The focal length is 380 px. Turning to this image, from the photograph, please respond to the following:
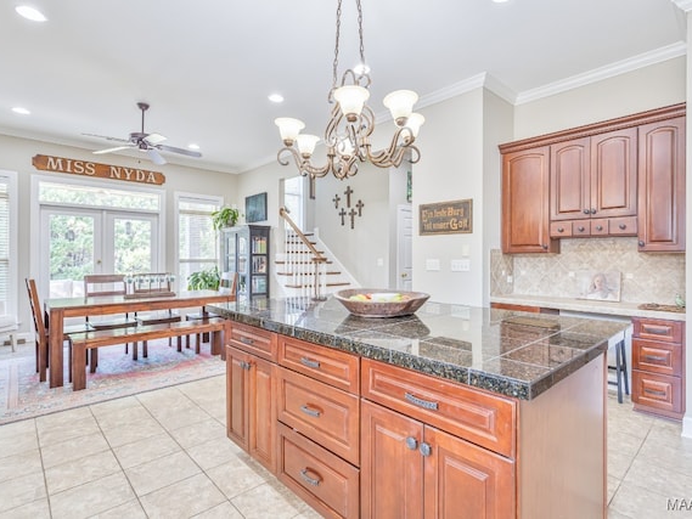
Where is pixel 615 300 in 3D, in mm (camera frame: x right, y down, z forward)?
(2520, 386, 3521)

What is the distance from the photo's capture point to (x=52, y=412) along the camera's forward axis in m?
3.14

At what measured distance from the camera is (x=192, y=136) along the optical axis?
578 centimetres

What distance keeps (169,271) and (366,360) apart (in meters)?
6.28

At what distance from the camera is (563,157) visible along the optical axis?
11.8 feet

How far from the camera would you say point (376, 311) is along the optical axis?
2.01 m

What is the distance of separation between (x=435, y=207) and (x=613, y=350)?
83.5 inches

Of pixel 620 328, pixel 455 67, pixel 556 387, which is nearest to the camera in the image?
pixel 556 387

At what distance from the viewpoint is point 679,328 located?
283 centimetres

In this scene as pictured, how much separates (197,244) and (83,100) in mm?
3332

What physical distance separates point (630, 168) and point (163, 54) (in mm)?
4141

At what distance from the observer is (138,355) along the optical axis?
4818 millimetres

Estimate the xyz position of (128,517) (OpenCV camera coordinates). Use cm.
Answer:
(-106, 126, 190)

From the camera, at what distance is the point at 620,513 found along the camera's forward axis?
186 centimetres

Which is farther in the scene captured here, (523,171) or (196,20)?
(523,171)

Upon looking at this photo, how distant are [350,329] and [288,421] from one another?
615mm

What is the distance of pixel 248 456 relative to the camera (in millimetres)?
2457

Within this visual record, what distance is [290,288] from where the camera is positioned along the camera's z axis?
21.4 ft

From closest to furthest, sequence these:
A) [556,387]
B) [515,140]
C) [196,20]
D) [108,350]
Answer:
1. [556,387]
2. [196,20]
3. [515,140]
4. [108,350]

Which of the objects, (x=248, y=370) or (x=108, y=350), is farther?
(x=108, y=350)

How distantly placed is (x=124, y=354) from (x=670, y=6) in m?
6.33

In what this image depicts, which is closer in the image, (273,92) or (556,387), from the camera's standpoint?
(556,387)

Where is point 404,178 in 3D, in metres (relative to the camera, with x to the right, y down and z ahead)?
(1.02, -1.41, 6.63)
